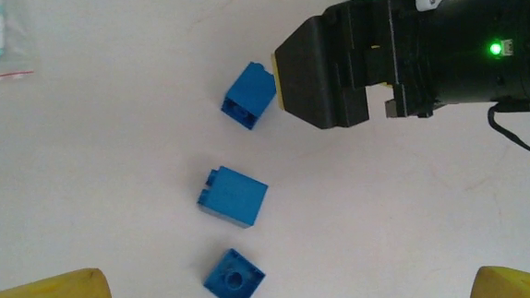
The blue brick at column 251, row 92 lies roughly 20.8 cm from the fingertips.
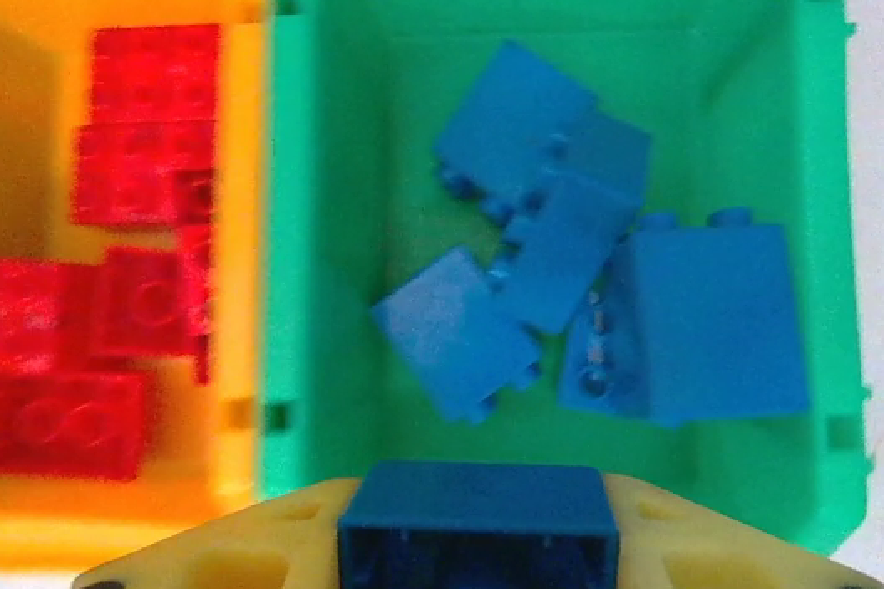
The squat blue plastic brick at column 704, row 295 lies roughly 6.6 cm from the fingertips.
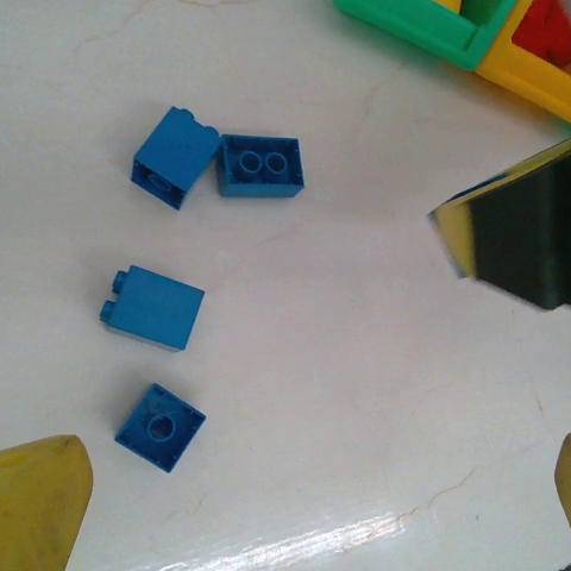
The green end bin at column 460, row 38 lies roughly 34.3 cm from the fingertips.
